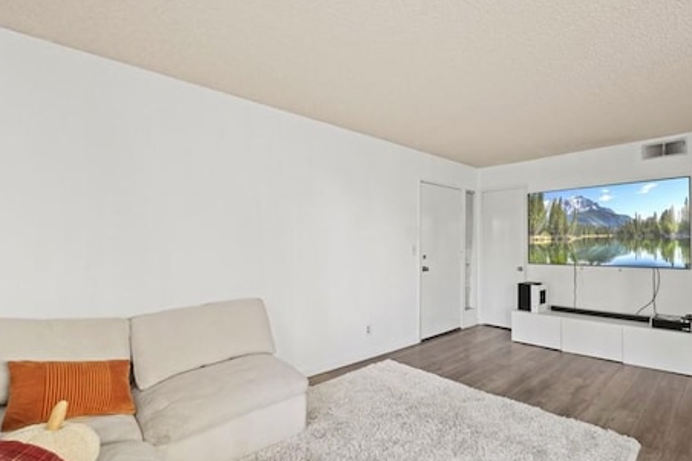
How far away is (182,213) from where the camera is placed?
2.89m

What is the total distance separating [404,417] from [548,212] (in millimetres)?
3323

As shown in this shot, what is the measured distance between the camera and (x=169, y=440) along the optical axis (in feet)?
6.12

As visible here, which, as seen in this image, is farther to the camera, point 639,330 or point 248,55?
point 639,330

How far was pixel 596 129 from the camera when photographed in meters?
3.43

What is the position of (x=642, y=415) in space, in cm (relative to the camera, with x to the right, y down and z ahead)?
(213, 133, 238)

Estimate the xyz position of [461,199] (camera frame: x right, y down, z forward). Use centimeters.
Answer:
(166, -42, 512)

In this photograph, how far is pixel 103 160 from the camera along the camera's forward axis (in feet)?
8.53

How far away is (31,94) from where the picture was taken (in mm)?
2412

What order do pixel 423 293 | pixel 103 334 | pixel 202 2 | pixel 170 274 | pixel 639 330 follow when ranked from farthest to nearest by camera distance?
pixel 423 293 → pixel 639 330 → pixel 170 274 → pixel 103 334 → pixel 202 2

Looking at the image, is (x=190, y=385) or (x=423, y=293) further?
(x=423, y=293)

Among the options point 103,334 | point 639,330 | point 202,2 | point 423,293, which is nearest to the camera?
point 202,2

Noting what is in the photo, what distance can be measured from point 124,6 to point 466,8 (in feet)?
5.53

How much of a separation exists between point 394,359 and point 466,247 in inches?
85.4

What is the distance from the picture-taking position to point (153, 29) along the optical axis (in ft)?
7.38

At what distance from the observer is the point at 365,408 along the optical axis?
8.84ft

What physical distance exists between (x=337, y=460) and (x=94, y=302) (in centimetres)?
180

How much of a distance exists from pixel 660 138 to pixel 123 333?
16.6ft

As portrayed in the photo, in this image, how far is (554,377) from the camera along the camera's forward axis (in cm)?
316

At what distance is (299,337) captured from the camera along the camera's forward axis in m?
3.42

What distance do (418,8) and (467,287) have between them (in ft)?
13.6

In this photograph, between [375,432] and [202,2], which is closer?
[202,2]

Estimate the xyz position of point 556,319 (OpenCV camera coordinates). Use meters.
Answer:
(2.42, 1.02, 3.96)
